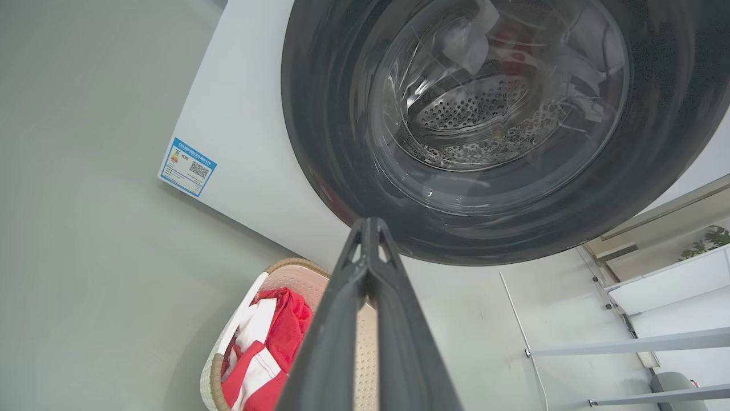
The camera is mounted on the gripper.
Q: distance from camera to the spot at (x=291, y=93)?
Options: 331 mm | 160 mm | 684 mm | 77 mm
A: 331 mm
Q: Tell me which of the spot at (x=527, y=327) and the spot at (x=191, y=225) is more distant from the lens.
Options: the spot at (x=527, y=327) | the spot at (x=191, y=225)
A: the spot at (x=527, y=327)
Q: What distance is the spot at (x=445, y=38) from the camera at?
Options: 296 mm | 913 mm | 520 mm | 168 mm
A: 296 mm
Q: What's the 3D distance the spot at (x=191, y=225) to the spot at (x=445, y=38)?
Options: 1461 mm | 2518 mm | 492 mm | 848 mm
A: 492 mm
